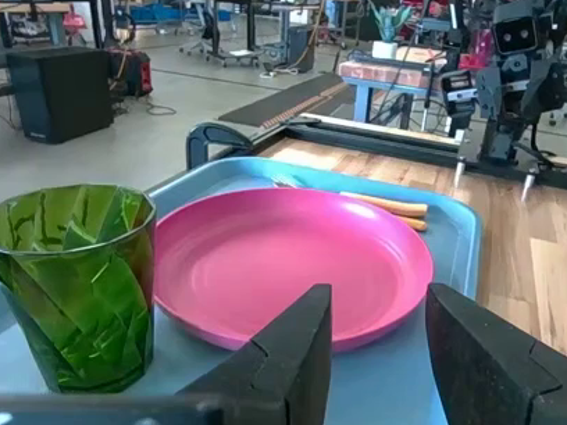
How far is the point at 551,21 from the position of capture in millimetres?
474

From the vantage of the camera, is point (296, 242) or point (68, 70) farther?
point (68, 70)

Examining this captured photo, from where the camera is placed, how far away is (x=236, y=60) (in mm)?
5679

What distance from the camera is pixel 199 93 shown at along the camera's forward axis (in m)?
4.608

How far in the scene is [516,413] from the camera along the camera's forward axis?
0.059m

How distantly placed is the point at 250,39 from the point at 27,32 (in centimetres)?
256.6

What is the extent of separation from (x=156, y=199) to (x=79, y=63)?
313.6cm

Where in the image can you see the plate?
[292, 259]

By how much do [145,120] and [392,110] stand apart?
2.323 meters

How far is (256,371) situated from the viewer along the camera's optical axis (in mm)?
64

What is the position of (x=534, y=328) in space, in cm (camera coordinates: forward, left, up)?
(36.0, -21.6, -10.0)

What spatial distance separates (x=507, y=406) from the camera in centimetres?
6.1

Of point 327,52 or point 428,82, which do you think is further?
point 327,52

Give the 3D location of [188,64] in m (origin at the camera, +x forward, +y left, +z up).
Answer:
(5.539, 1.093, 1.738)

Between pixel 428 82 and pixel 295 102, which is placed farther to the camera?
pixel 295 102

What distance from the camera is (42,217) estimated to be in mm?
293

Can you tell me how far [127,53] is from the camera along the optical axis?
4.021 metres

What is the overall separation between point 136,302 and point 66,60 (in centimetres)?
330.2
